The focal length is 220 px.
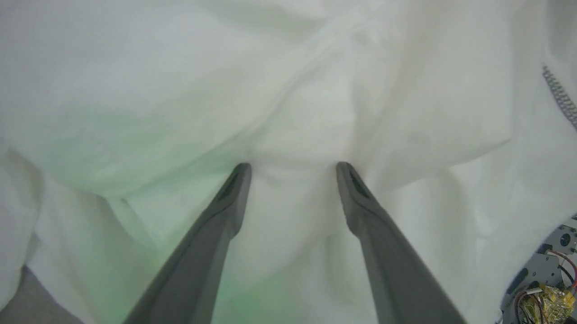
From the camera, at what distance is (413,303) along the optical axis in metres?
0.051

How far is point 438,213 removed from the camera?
12.4 centimetres

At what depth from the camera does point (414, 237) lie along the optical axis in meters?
0.124

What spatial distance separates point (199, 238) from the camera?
6.6 centimetres

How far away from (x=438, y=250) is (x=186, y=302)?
0.450 feet

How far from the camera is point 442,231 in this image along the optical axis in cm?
12.5

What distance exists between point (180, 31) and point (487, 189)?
0.614 ft

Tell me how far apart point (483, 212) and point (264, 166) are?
5.41 inches

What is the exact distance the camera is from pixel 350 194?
0.275 feet

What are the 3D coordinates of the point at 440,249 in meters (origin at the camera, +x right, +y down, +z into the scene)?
(0.090, 0.056, 0.127)

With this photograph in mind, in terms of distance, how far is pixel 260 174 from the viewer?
0.356 feet

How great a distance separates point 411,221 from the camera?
12.2cm

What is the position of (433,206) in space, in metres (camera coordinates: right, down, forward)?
(0.082, 0.030, 0.123)

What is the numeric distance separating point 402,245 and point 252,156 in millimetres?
71

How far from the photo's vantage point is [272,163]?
0.107m

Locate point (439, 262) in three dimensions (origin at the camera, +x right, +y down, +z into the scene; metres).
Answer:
(0.090, 0.064, 0.128)
